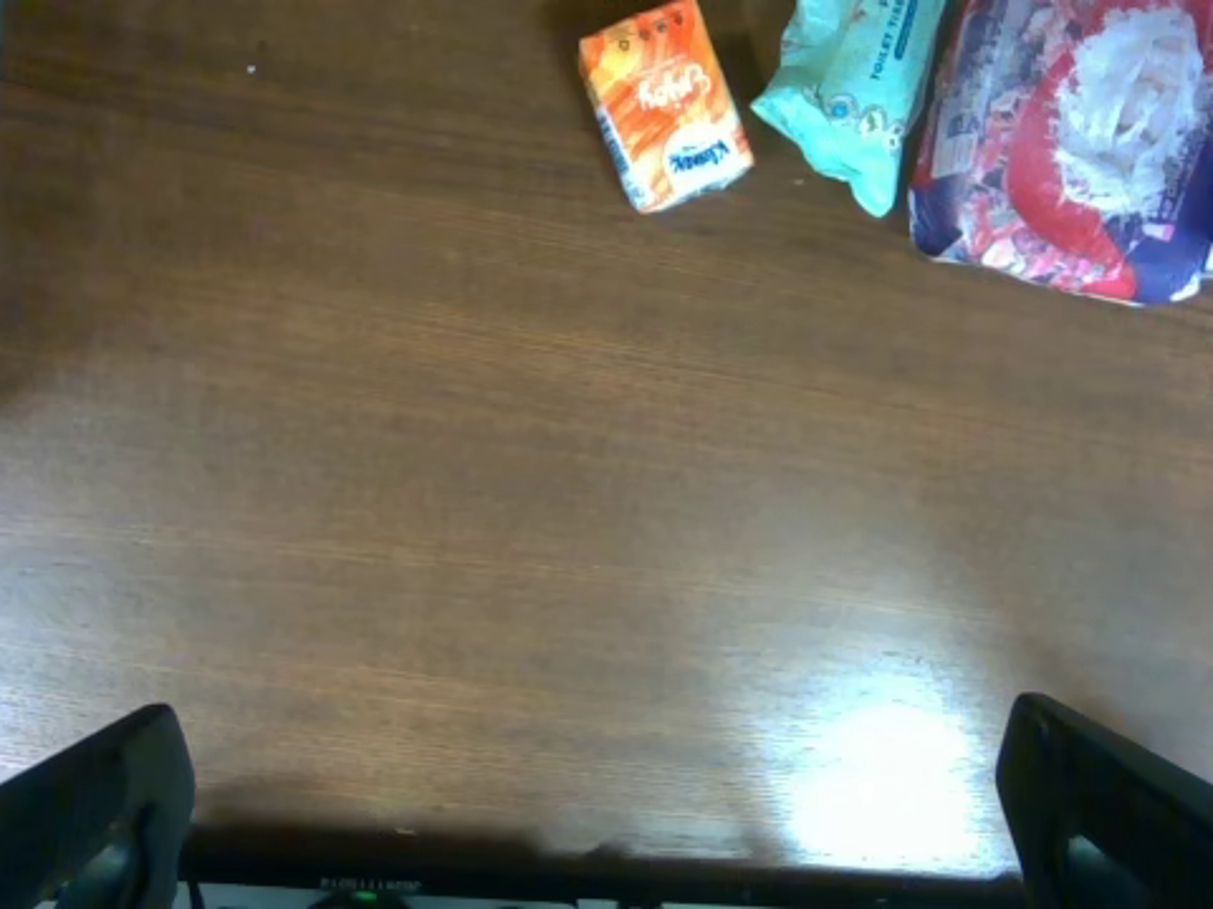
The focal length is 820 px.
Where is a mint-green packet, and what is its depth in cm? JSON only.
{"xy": [842, 97], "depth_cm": 33.8}
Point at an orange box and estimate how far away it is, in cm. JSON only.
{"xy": [653, 74], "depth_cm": 34.1}
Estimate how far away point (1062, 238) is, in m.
0.349
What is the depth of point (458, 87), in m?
0.357
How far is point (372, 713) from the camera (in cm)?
38.5
